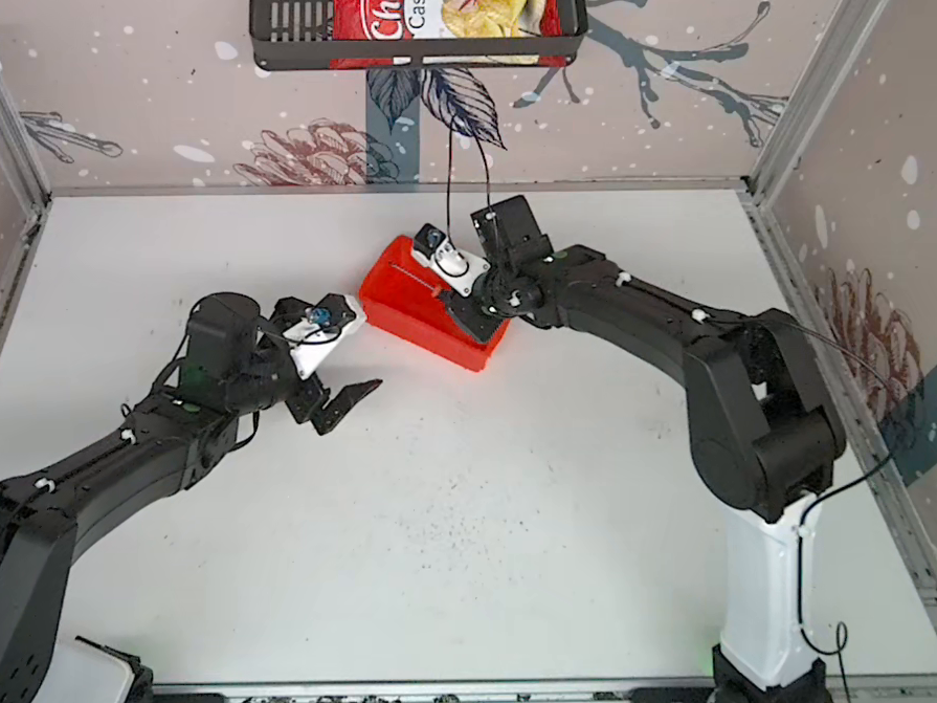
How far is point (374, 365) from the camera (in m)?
1.032
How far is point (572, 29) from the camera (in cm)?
93.4
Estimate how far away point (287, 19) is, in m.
0.954
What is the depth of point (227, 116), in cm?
117.2
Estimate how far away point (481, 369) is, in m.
1.014
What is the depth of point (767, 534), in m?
0.568
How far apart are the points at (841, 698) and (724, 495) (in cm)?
39.0
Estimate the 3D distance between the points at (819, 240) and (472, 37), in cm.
64.0
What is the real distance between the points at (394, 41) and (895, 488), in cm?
84.6
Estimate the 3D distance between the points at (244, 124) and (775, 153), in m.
0.841
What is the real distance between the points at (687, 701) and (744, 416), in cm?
39.8
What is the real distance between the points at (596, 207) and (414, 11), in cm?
53.1
